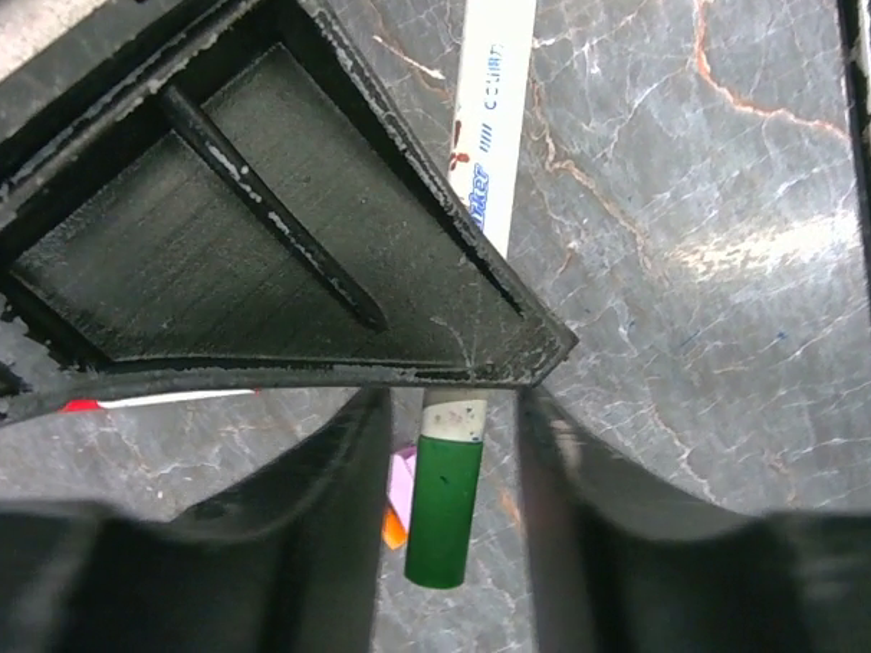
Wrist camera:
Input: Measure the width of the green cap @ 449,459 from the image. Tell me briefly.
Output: Somewhere near 1.2 centimetres.
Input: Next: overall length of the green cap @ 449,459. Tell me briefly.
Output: I'd put the green cap @ 449,459 at 2.9 centimetres.
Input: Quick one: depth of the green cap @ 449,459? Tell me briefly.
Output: I'd estimate 11.9 centimetres.
